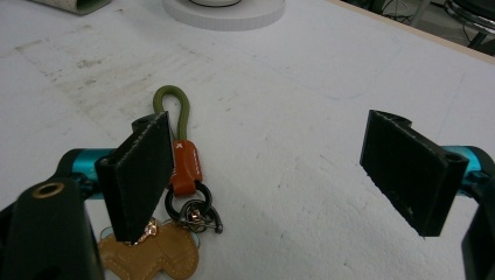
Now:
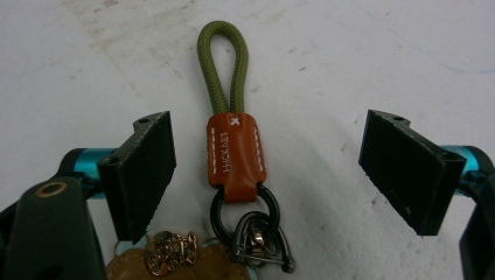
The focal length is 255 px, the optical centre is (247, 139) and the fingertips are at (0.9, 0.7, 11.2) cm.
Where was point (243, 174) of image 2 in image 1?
[185, 176]
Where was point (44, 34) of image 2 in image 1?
[42, 108]
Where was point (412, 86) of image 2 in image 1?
[304, 111]
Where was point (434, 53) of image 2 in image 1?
[319, 89]
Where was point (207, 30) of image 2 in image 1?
[159, 92]
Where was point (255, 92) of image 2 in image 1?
[195, 128]
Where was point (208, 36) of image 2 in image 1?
[160, 96]
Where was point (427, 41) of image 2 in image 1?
[314, 82]
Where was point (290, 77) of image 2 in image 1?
[219, 116]
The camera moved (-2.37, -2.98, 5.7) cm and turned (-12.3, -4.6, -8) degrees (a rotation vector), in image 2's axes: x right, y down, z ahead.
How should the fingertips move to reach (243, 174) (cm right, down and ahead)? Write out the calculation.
Same point in image 1: (185, 176)
Lens distortion: small
With the camera's turn undone = (185, 176) rotated by (12.3, 4.6, 8) degrees = (206, 114)
Parallax in y = 114 - 174 = -60 px
Pixels from centre = 114 - 139 = -25 px
Depth = (focal length · move down - pixels from centre · move ahead) / parallax = (255 · (-2.98) - (-25) · 5.7) / (-60) = (-759.9 - (-142.5)) / (-60) = -617.4 / (-60) = 10.3 cm
Right of the camera = (x - centre x) · depth / focal length = (243 - 247) · 10.3 / 255 = -0.2 cm
Down from the camera = (y - centre y) · depth / focal length = (174 - 139) · 10.3 / 255 = 1.4 cm
Offset = (right, down, depth) - fingertips = (-0.2, 1.4, 10.3) - (0.9, 0.7, 11.2) = (-1.1, 0.7, -0.9) cm
Is that point where the fingertips would close? yes
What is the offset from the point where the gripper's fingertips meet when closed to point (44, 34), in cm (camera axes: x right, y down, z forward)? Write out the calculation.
Same point in image 1: (42, 108)
Lens distortion: small
With the camera's turn undone = (42, 108) rotated by (12.3, 4.6, 8) degrees = (73, 26)
Parallax in x = 73 - 44 = 29 px
Pixels from centre = 73 - 247 = -174 px
Depth = (focal length · move right - pixels from centre · move ahead) / parallax = (255 · (-2.37) - (-174) · 5.7) / 29 = (-604.35 - (-991.8)) / 29 = 387.45 / 29 = 13.4 cm
Right of the camera ≈ -10.8 cm
Down from the camera ≈ -5.6 cm
Offset = (right, down, depth) - fingertips = (-10.8, -5.6, 13.4) - (0.9, 0.7, 11.2) = (-11.7, -6.3, 2.2) cm
Is that point where the fingertips would close? no
